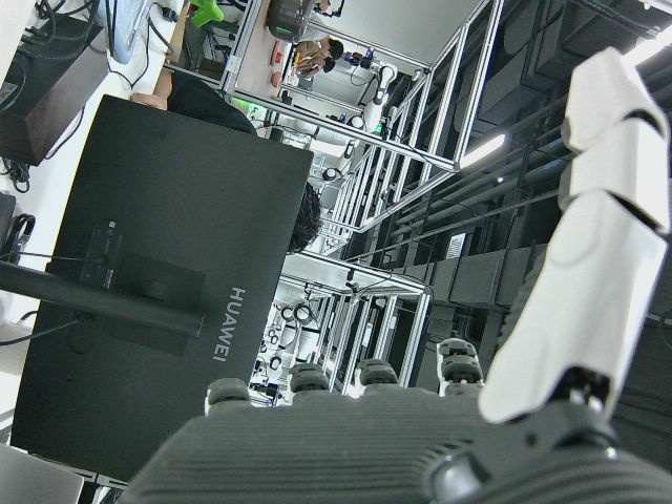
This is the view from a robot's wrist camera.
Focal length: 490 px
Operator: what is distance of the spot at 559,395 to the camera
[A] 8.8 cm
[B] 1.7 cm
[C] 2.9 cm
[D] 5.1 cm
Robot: A
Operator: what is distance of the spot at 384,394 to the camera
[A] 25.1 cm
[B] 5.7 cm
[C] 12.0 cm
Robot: C
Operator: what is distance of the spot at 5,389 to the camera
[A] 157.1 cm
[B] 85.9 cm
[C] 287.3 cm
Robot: B
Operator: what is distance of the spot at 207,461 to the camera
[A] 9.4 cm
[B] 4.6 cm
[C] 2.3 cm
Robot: A
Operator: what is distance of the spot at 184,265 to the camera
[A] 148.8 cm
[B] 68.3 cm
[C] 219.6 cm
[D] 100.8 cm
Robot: B
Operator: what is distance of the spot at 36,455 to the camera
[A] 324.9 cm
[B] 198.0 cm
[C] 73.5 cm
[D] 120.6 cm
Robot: C
